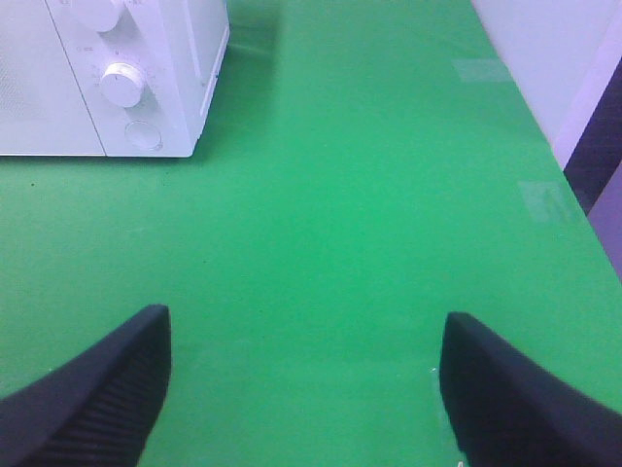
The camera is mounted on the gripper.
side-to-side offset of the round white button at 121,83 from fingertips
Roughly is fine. left: 160 millimeters
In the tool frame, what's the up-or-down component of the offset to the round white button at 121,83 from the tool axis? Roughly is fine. up: 28 millimeters
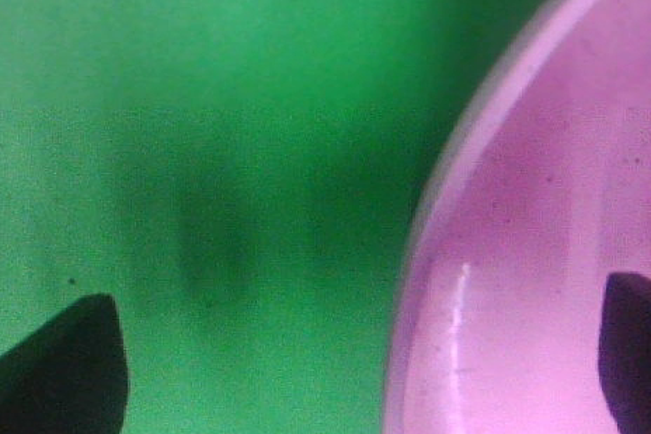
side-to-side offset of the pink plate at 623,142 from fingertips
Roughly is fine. right: 50 millimeters
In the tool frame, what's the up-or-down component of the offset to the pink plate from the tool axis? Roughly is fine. up: 28 millimeters
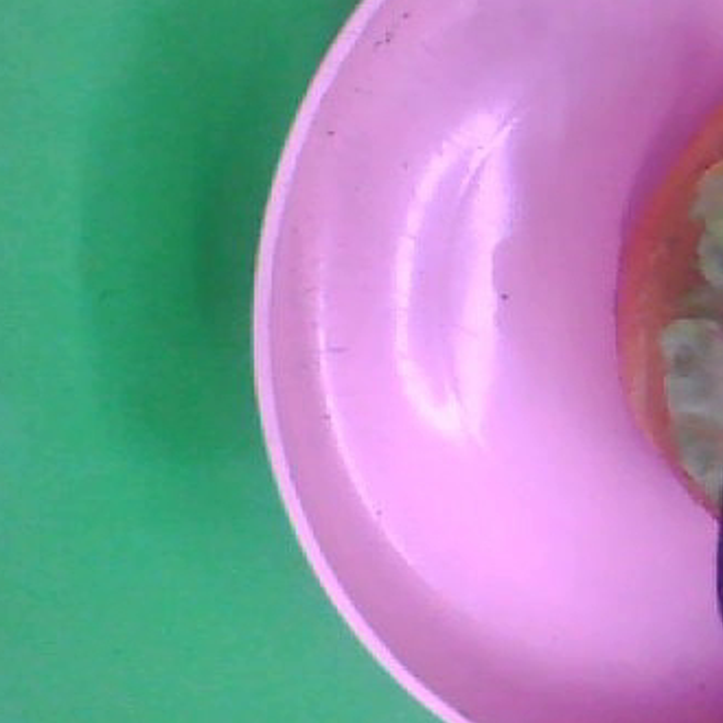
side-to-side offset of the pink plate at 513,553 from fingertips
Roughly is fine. right: 48 millimeters
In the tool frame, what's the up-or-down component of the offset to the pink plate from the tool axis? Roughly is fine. down: 76 millimeters
